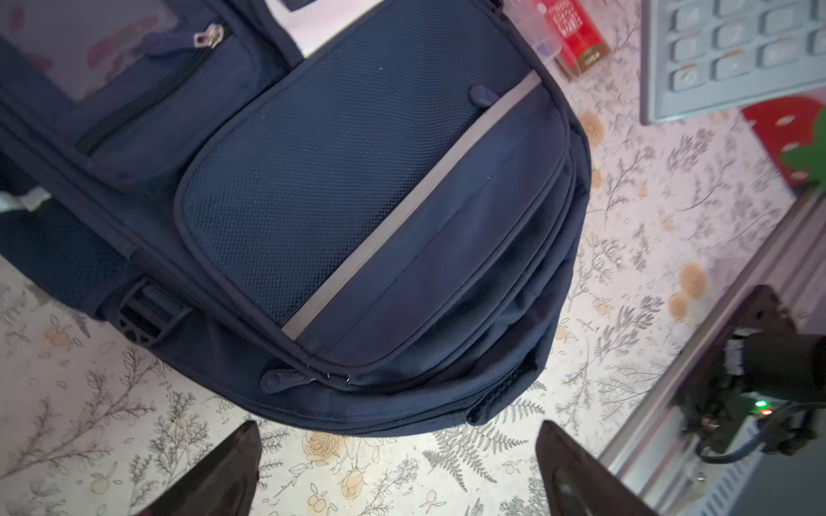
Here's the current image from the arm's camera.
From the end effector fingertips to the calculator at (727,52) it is 7 inches.
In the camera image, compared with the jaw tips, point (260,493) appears lower.
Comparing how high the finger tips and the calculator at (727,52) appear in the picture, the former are lower.
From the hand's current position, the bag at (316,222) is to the left.
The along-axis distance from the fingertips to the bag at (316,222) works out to 4 inches.
